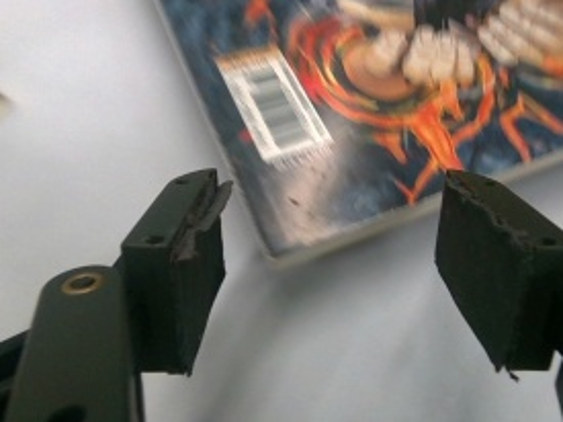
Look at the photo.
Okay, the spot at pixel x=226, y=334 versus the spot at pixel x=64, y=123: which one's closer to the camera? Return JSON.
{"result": "spot at pixel x=226, y=334"}
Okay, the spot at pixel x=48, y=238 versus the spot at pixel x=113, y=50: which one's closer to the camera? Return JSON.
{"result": "spot at pixel x=48, y=238"}
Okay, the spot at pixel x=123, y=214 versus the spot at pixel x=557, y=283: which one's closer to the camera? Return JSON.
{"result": "spot at pixel x=557, y=283"}
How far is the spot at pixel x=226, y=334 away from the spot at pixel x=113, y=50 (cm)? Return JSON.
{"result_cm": 11.8}
